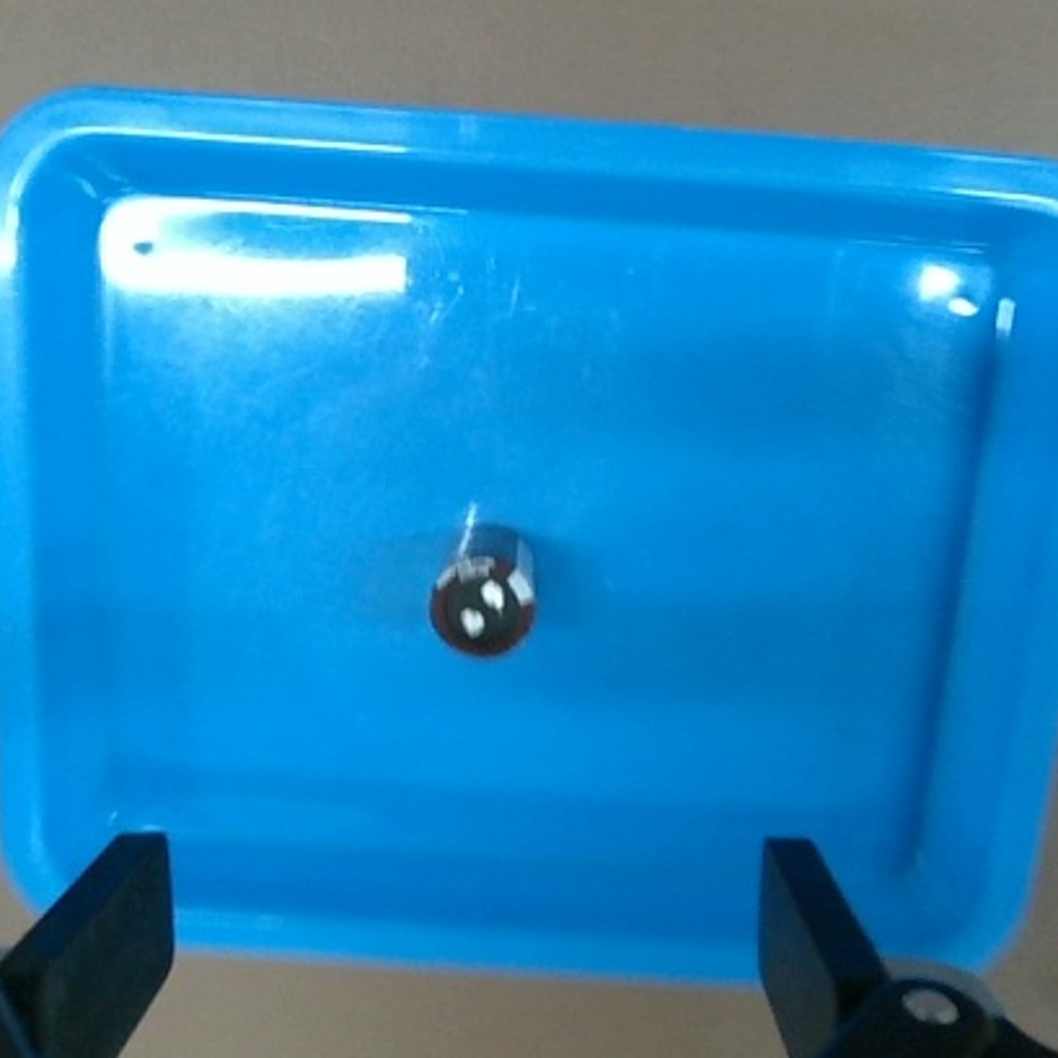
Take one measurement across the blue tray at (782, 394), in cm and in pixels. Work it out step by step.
True size ≈ 26.2 cm
Edge pixels: (507, 965), (565, 124)
Size in the image = √((565 - 507)² + (965 - 124)²) = 843 px
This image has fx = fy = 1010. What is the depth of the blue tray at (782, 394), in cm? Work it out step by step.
Distance = focal length · true size / size in the image = 1010 · 26.2 / 843 = 31.4 cm
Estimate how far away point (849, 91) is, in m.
0.30
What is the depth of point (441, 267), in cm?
31.1
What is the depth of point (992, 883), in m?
0.32
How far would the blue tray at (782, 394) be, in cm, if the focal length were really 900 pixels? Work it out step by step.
Distance = focal length · true size / size in the image = 900 · 26.2 / 843 = 28.0 cm
